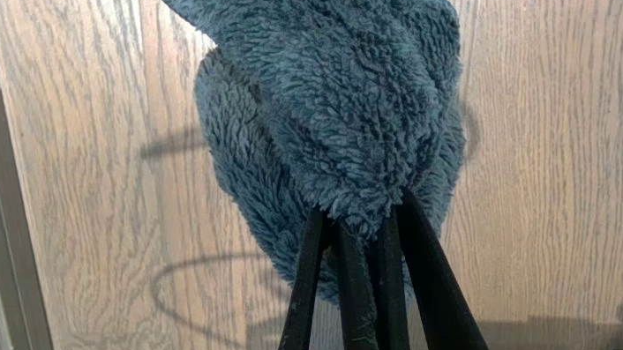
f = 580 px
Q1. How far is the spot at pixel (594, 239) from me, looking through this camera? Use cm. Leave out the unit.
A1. 50.4

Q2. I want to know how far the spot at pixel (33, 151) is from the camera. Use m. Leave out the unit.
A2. 0.478

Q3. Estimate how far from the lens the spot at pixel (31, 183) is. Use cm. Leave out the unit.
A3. 48.7

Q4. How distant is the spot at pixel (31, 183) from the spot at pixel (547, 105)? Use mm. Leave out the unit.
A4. 430

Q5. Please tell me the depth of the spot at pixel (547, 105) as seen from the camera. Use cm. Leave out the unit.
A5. 46.6

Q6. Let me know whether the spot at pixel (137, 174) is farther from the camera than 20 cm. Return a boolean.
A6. true

